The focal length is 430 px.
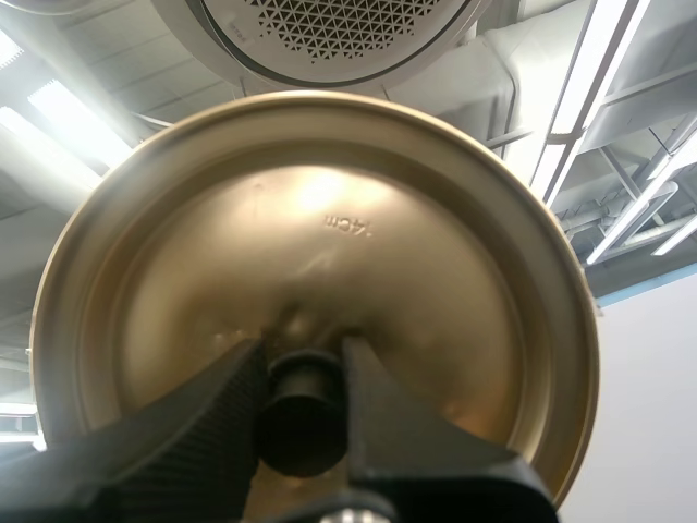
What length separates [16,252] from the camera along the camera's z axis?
7.438ft

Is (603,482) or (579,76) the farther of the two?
(579,76)

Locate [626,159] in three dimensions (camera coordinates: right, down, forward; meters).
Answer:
(1.874, -0.699, 2.906)

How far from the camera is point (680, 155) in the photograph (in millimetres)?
2422

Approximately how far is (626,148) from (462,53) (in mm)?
1704

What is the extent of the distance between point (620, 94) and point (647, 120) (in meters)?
0.362

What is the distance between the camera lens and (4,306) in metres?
2.558

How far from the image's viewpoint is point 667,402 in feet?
1.456

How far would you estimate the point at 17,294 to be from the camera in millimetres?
2523

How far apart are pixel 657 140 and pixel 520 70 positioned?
151.6cm

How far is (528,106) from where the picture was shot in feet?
6.232

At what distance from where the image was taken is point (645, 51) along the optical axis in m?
1.740

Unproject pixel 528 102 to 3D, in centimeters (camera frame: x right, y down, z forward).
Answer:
(77.5, -70.8, 189.1)

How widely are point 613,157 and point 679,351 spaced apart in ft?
9.394

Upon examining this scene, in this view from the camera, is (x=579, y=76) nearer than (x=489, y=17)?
Yes

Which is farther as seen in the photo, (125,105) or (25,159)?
(125,105)

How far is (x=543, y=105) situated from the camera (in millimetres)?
1895
